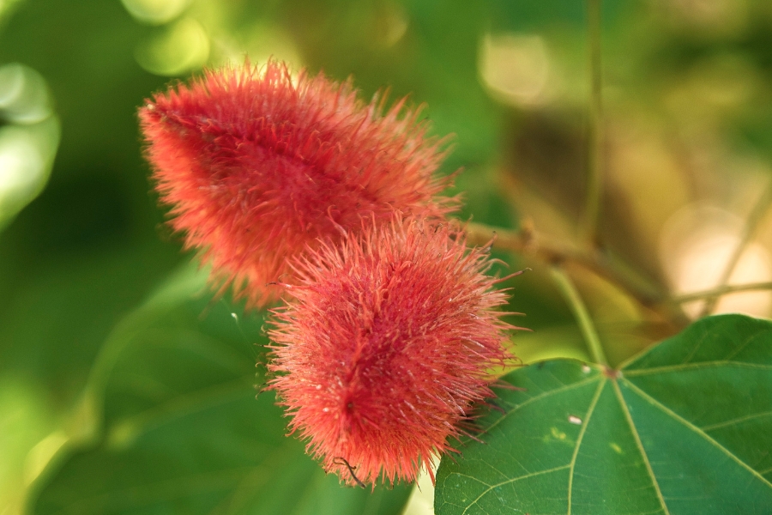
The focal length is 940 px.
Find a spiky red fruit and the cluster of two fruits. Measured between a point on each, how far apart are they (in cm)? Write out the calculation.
Spiky red fruit: at (280, 166), depth ≈ 13.2 cm
Cluster of two fruits: at (335, 257), depth ≈ 12.9 cm
Offset in the image plane ≈ 1.5 cm
Depth offset = 13.2 − 12.9 = 0.3 cm
Total distance = √(offset in the image plane² + depth offset²) = √(1.5² + 0.3²) = 1.5 cm
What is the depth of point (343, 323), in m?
0.123
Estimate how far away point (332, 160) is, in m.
0.133
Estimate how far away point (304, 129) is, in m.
0.134
